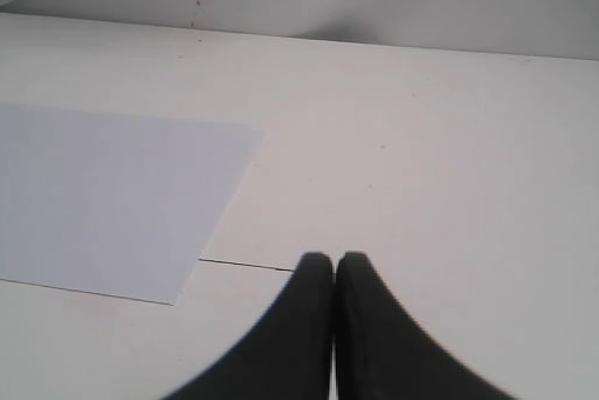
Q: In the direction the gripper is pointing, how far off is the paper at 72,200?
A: Approx. 0.290 m.
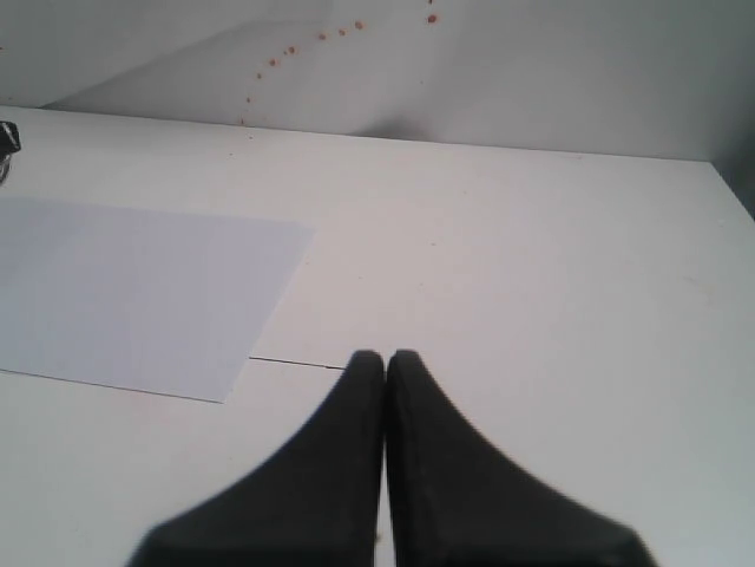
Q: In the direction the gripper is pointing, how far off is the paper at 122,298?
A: Approx. 0.290 m.
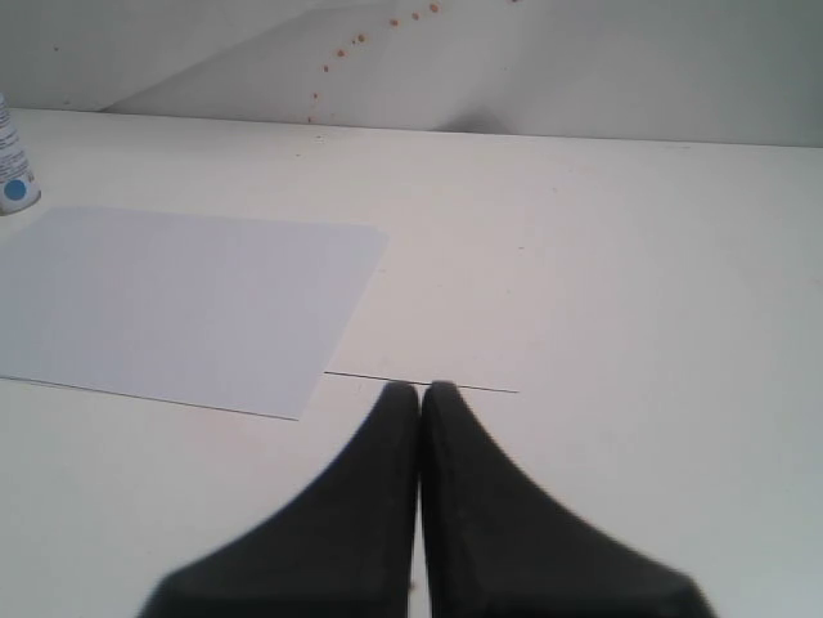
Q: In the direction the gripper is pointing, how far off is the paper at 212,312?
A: Approx. 0.300 m.
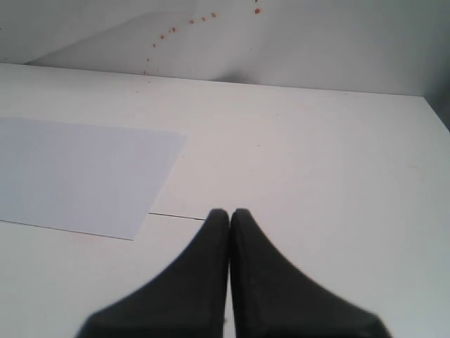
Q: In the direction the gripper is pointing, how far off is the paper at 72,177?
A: Approx. 0.290 m.
